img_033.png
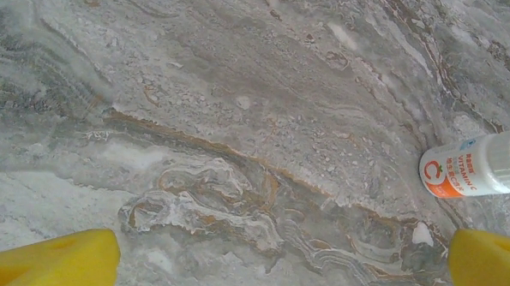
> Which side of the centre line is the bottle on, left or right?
right
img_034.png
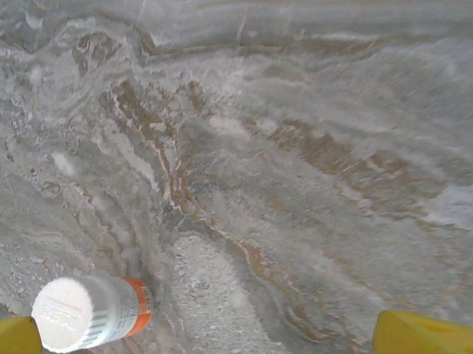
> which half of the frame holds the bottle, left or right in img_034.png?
left
